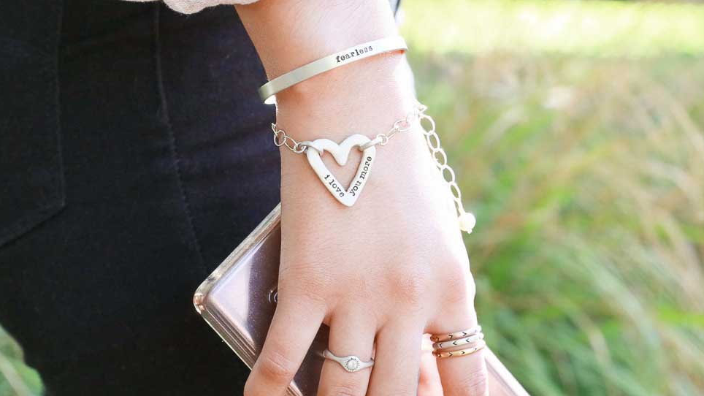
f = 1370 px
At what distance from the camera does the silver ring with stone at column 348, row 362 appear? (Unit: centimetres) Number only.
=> 51.4
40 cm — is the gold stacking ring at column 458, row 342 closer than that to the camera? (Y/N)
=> N
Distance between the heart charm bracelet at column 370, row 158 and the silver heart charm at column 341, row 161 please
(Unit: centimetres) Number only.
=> 1.1
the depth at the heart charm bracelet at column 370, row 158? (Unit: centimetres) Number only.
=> 51.5
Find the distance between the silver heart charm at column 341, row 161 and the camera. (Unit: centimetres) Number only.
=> 51.3
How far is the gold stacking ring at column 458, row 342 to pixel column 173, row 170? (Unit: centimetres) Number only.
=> 13.6
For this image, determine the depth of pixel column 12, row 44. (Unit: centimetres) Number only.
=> 56.8
